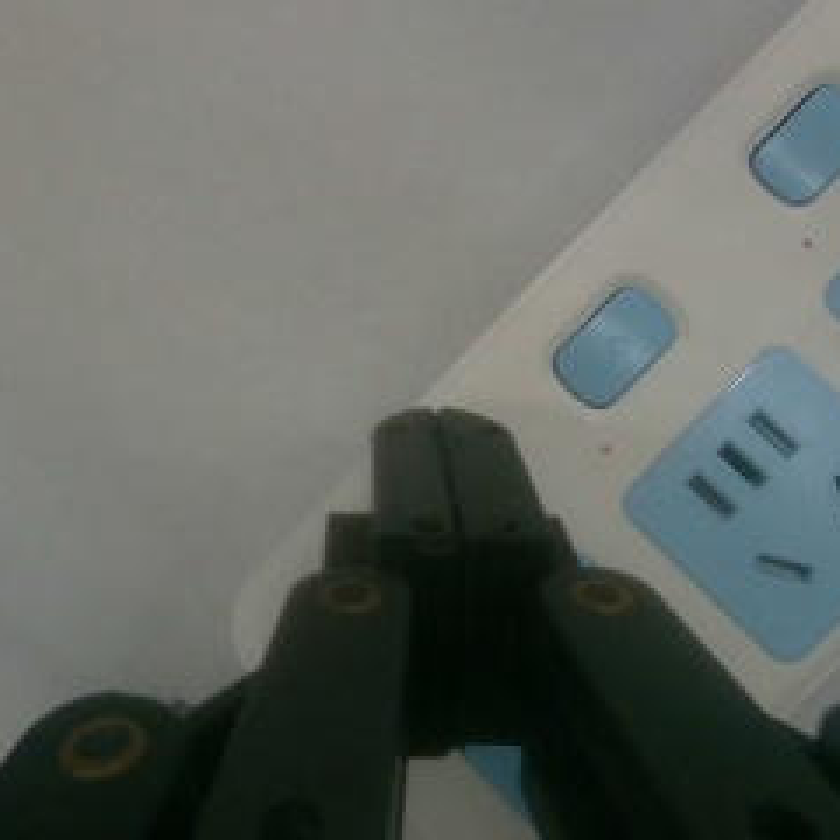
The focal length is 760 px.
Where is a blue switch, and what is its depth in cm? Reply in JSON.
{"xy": [617, 344], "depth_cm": 11.3}
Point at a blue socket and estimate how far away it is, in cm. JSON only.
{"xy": [785, 502], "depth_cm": 11.0}
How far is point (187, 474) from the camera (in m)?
0.149
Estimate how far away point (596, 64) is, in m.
0.144
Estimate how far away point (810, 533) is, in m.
0.109
